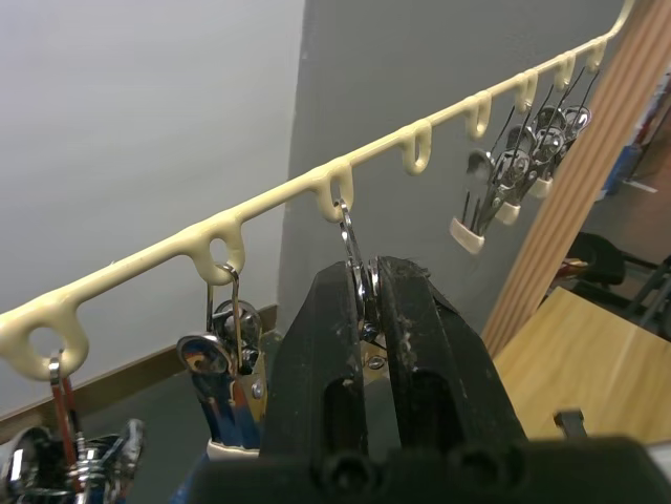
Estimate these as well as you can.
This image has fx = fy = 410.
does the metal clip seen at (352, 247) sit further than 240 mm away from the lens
no
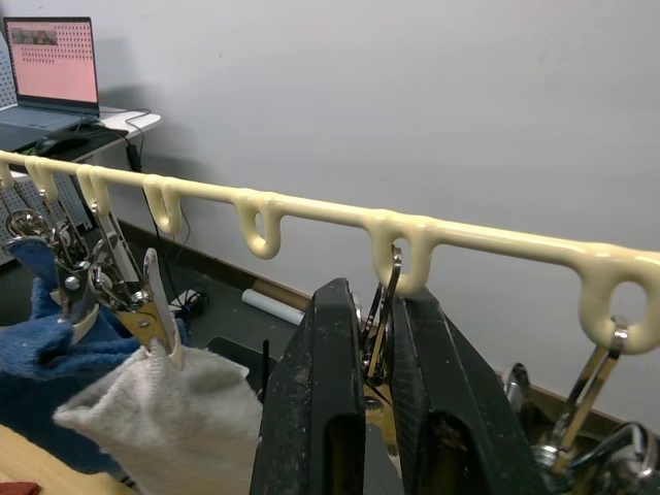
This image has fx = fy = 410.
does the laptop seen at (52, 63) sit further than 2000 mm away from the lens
no
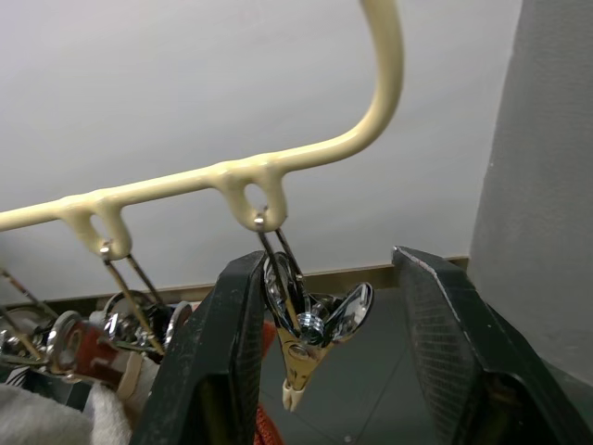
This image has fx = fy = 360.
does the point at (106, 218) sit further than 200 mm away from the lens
no
